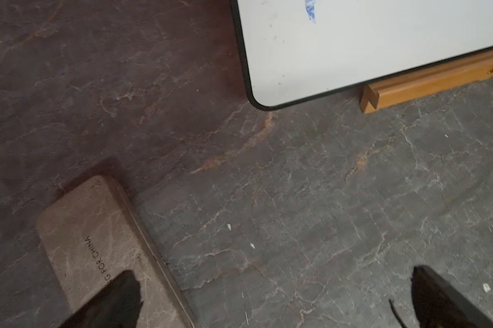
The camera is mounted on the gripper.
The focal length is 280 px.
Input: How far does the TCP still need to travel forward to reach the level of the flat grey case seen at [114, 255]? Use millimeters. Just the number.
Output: 100
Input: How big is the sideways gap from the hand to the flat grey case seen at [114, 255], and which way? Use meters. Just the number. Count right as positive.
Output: -0.136
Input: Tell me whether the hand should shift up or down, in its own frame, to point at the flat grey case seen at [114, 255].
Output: down
